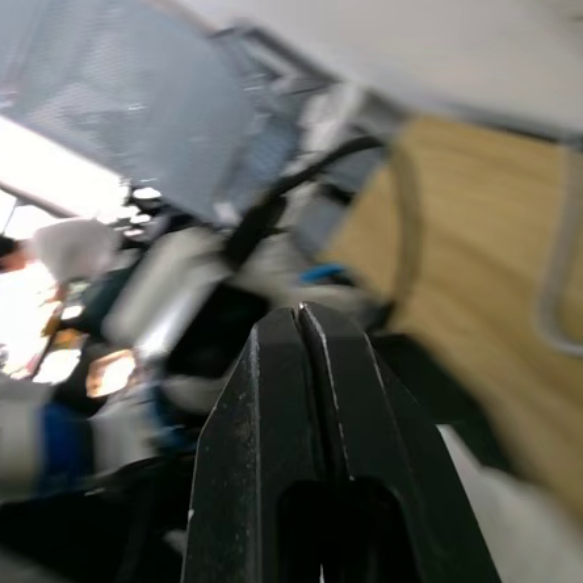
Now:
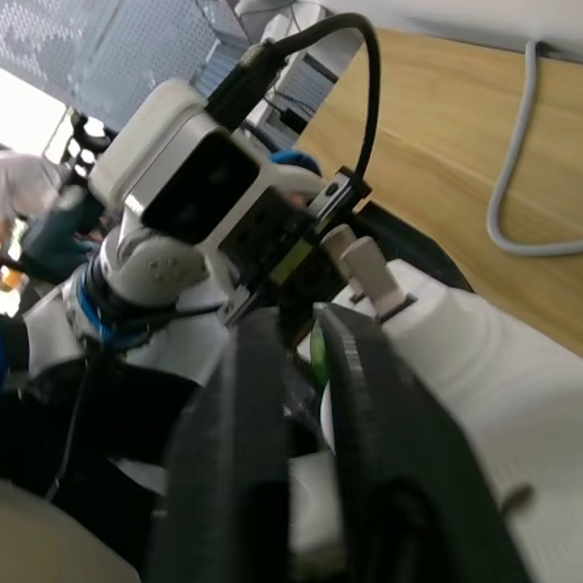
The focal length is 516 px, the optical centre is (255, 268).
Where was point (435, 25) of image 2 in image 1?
[475, 111]
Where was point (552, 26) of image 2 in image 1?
out of view
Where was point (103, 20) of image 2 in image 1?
[155, 100]
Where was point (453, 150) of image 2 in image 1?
[501, 241]
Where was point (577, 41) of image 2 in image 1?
out of view
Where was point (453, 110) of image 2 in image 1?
[498, 200]
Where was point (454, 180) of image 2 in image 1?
[504, 273]
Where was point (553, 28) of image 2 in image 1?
out of view
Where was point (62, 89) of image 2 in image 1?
[115, 164]
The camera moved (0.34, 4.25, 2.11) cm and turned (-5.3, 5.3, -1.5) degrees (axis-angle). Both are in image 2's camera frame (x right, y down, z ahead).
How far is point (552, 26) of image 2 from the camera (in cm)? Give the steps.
Match in image 1: out of view, so can't triangulate
Estimated depth ≈ 38.9 cm
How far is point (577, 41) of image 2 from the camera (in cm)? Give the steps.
Match in image 1: out of view, so can't triangulate
Estimated depth ≈ 38.2 cm
